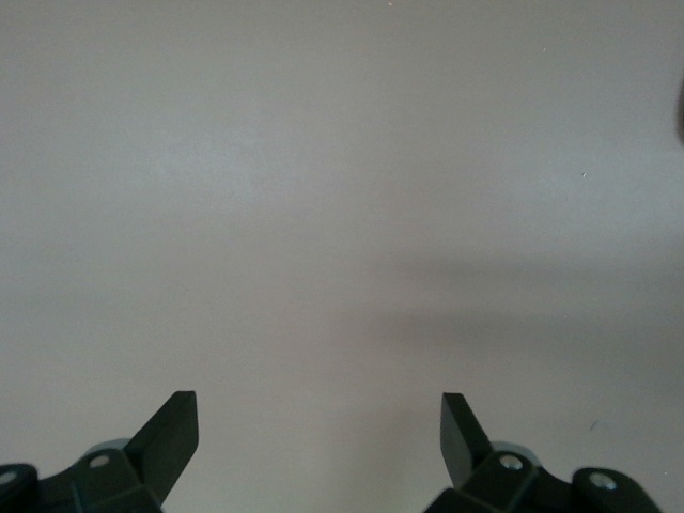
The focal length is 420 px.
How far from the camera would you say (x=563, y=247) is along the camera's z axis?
0.59 meters

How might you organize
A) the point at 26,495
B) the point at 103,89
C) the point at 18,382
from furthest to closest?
the point at 18,382, the point at 103,89, the point at 26,495

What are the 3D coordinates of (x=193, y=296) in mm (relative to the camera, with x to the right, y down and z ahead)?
(-223, 52, 610)

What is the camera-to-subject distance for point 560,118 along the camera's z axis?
0.57 m

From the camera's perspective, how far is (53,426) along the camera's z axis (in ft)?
2.09

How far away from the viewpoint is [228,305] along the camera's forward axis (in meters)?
0.61

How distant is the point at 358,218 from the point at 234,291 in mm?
210

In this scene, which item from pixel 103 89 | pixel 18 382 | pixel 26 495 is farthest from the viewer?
pixel 18 382

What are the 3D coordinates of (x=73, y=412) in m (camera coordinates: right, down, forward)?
(-0.420, 0.233, 0.633)

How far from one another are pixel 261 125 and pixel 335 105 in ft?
0.35

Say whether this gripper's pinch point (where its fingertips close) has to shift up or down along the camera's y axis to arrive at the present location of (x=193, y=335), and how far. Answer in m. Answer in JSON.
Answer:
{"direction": "down", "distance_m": 0.048}

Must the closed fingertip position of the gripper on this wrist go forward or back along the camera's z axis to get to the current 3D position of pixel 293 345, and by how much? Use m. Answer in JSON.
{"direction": "forward", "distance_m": 0.452}

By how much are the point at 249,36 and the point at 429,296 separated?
44.3 cm

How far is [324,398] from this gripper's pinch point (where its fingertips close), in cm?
48.4

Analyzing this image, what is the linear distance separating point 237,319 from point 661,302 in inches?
24.54

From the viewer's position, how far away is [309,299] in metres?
0.61

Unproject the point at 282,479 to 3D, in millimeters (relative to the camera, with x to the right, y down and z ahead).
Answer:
(-98, 340, 642)

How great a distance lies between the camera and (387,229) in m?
0.59

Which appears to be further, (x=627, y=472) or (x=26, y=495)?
(x=627, y=472)

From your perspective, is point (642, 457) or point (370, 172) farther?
point (642, 457)

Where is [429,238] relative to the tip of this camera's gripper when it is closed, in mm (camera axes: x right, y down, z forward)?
(130, -94, 431)

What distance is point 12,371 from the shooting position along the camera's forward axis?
62.6 centimetres

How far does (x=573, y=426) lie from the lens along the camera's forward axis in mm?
628

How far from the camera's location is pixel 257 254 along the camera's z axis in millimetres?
601

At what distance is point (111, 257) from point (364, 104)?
42.8 cm

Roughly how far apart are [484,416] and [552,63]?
51.7 cm

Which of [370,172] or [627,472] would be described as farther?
[627,472]
